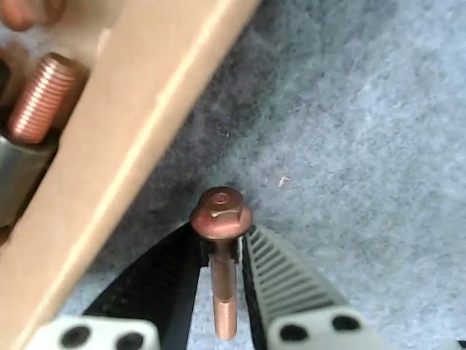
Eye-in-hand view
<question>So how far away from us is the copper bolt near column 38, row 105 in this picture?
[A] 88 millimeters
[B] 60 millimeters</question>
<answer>A</answer>
